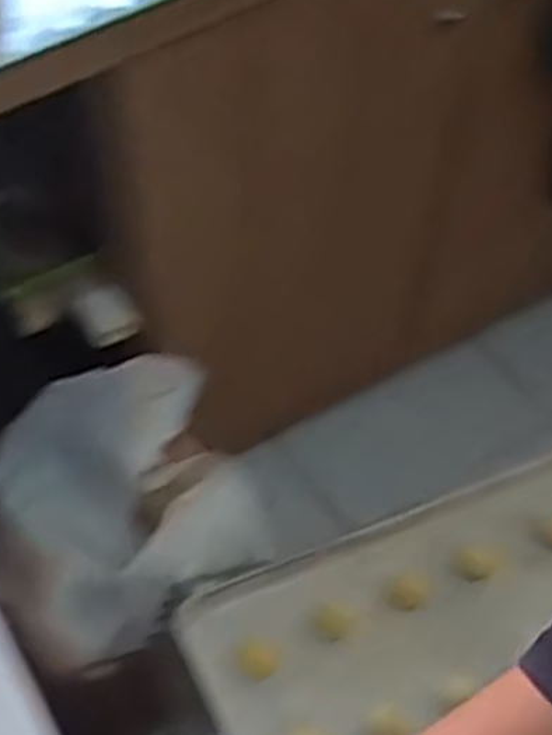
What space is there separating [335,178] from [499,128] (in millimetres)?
249

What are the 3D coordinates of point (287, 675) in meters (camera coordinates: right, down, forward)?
(0.012, 0.275, 0.835)

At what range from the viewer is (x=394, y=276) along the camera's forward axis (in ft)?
5.955

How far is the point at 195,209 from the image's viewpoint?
5.447 feet

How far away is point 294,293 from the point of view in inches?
72.39

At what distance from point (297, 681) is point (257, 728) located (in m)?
0.057

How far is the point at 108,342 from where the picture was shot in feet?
3.763

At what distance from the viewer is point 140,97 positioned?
1.407 m

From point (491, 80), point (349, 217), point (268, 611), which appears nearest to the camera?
point (268, 611)

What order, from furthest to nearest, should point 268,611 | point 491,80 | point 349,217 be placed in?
1. point 349,217
2. point 491,80
3. point 268,611

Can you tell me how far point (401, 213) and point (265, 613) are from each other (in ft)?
3.083

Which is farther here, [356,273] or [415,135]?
[356,273]

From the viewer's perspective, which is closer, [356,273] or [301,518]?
[301,518]

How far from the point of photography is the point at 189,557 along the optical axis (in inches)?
35.90

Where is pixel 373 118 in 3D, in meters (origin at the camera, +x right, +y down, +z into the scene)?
(0.125, -0.333, 1.406)

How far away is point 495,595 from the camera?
2.921ft

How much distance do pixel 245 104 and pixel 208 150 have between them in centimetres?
13.5

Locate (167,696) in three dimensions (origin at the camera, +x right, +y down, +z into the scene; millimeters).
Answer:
(-124, 384, 1071)

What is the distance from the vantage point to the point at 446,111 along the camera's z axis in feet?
4.549

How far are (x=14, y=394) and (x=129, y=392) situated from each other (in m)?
0.217

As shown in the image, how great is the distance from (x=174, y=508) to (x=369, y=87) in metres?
0.685

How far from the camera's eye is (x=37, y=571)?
3.210ft
